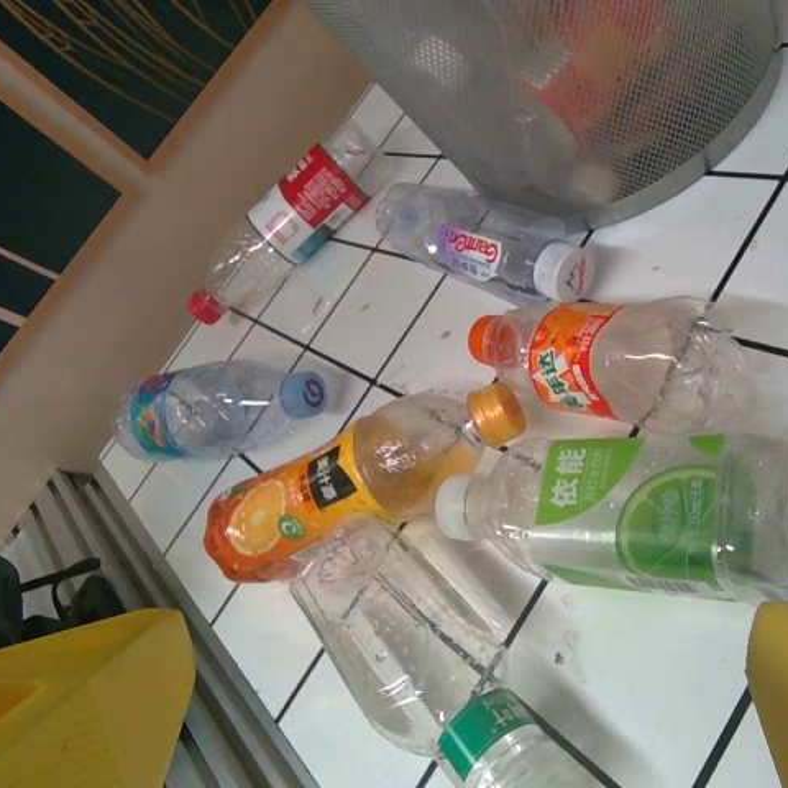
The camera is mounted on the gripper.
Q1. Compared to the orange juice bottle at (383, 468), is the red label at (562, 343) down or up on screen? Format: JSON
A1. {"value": "up"}

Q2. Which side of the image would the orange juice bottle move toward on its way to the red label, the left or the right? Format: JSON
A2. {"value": "right"}

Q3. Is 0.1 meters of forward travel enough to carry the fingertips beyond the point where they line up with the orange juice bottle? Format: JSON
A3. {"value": false}

